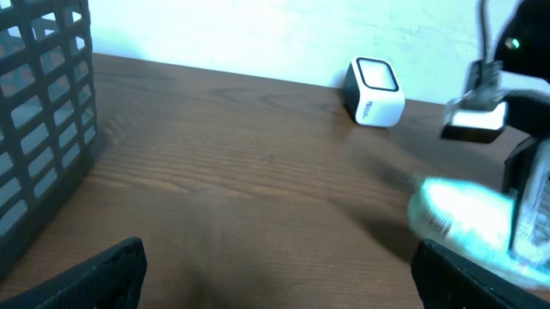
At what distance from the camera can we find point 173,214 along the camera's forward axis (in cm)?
28.9

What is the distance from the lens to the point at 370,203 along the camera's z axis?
0.353 m

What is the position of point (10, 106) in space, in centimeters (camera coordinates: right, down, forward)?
(-16.8, -3.1, 17.9)

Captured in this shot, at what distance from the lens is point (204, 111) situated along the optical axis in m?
0.450

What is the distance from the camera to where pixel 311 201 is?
0.337m

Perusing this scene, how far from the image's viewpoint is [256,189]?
33.7cm

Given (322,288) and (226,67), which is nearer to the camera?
(322,288)

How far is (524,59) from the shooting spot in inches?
9.42

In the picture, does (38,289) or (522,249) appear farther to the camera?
(522,249)

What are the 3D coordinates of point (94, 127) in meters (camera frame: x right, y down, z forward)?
(-0.196, -0.029, 0.305)

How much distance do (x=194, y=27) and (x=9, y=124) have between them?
42.1 centimetres

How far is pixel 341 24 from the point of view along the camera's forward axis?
54.5 centimetres

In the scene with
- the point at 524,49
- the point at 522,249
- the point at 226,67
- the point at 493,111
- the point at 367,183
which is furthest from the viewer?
the point at 226,67

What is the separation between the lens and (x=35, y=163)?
0.224 m

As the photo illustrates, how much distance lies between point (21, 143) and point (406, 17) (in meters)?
0.614

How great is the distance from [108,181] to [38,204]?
3.04 inches

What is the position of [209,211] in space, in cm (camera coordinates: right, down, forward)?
(-7.0, 6.1, 30.0)

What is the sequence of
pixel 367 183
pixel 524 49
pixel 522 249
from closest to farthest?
pixel 522 249
pixel 524 49
pixel 367 183

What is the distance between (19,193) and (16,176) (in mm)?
15

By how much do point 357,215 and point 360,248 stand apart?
0.153 feet

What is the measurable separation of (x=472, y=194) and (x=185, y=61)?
1.777 ft

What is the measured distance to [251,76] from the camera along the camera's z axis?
1.927ft

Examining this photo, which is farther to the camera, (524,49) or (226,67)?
(226,67)
